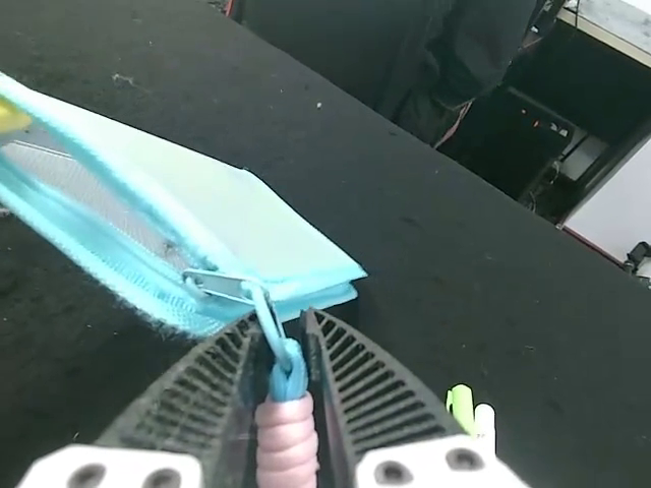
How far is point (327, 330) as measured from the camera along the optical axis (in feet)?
0.383

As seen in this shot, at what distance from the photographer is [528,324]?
34.6cm

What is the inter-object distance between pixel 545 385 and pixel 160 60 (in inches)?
16.47

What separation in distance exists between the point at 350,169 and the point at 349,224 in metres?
0.067

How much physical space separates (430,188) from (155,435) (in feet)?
1.221

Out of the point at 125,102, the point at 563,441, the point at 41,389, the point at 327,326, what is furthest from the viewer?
the point at 125,102

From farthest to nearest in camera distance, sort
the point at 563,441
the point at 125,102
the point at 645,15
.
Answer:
1. the point at 645,15
2. the point at 125,102
3. the point at 563,441

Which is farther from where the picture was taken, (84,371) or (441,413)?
(84,371)

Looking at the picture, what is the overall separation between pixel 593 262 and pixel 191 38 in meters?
0.440

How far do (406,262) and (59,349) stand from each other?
0.233 m

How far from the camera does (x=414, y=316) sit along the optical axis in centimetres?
32.1

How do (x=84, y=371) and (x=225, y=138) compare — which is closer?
(x=84, y=371)

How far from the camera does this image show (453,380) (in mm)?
297

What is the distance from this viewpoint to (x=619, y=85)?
116.7 centimetres

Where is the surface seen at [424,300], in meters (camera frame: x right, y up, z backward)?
(0.076, -0.045, -0.333)

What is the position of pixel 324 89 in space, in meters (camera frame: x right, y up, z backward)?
(0.005, 0.153, -0.477)

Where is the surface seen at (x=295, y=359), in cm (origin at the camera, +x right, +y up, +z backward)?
(-0.6, -3.2, -12.0)

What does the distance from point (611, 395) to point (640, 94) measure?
1.129 metres

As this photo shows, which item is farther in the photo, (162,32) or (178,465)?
(162,32)

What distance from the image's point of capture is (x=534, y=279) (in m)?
0.380

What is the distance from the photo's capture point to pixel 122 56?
418 mm

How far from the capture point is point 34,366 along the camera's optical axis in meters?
0.233

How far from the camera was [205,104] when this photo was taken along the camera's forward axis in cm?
40.8
